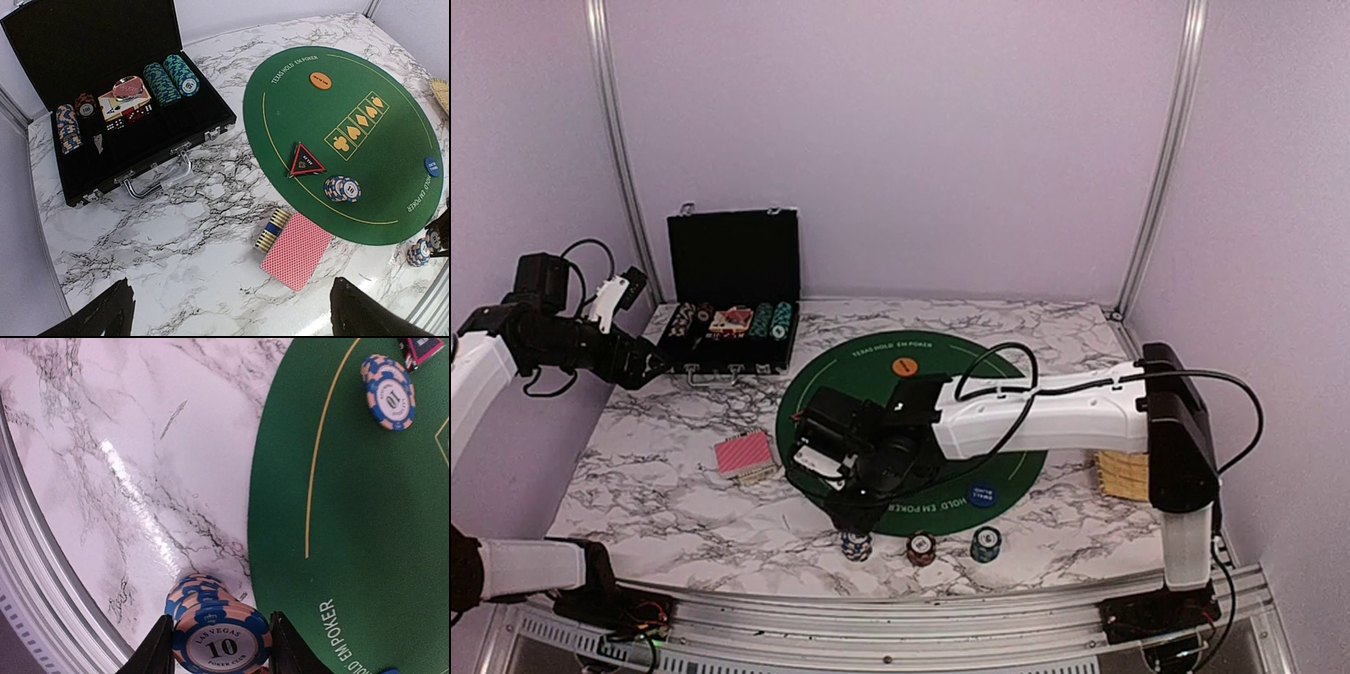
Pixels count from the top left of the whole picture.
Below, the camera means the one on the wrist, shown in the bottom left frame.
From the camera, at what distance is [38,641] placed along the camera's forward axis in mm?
166

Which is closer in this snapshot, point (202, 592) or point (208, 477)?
point (202, 592)

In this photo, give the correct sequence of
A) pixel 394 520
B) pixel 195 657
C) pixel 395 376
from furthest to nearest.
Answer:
pixel 394 520 → pixel 395 376 → pixel 195 657

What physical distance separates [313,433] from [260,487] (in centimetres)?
4.8

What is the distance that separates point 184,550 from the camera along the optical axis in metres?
0.149

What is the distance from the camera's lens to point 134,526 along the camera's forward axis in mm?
148

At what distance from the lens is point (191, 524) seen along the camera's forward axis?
0.147 meters

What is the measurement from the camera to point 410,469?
13.7cm

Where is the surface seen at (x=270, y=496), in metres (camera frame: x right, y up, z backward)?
(0.031, 0.005, -0.142)

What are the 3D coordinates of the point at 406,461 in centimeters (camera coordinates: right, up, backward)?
(13.5, 3.1, -13.6)

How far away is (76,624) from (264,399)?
0.222m

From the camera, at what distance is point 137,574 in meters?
0.152

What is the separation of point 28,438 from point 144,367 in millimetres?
107

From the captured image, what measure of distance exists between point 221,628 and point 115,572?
4.08 inches

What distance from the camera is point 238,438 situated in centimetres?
14.0

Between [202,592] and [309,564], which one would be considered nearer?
[202,592]

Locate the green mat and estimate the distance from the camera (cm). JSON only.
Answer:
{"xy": [364, 534], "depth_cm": 14.3}

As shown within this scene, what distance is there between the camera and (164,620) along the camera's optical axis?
0.085 meters

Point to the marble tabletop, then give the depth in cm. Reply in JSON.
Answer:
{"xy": [104, 478], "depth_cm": 14.5}
